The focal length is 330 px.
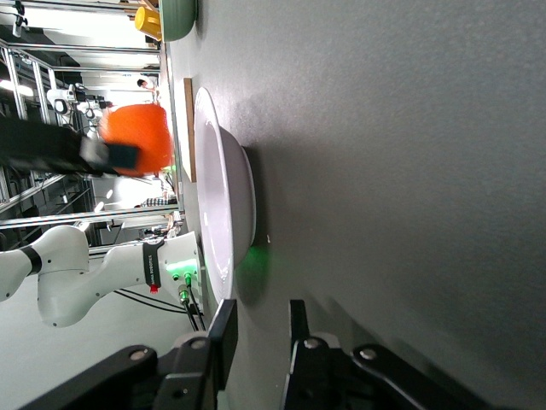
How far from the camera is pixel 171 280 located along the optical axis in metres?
0.85

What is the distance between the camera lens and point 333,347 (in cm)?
14.5

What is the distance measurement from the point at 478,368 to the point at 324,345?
0.05 m

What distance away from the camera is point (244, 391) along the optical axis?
44.1 centimetres

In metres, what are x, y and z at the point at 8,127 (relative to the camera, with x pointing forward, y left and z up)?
(0.287, 0.234, 0.069)

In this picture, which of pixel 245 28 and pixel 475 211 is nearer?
pixel 475 211

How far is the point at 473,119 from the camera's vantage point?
86mm

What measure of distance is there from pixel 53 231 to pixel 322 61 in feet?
2.77

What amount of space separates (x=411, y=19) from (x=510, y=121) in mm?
49

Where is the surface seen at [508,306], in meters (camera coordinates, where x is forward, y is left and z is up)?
(0.081, -0.058, -0.025)

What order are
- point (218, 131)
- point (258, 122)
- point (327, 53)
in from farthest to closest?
point (258, 122) → point (218, 131) → point (327, 53)

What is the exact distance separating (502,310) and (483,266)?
0.01 metres

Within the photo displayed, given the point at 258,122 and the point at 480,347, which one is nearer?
the point at 480,347

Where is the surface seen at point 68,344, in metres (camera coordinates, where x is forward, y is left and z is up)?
(0.901, 0.570, -0.382)

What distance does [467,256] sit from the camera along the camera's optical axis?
92mm

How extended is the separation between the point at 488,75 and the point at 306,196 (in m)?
0.12

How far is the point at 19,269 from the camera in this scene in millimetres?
697

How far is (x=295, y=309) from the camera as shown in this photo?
0.480ft

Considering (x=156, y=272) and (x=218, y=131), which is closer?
(x=218, y=131)

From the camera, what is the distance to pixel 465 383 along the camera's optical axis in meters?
0.10

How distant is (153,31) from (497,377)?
110.6 centimetres

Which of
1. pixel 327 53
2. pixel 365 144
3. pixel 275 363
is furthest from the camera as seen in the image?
pixel 275 363

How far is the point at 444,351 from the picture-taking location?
0.10m
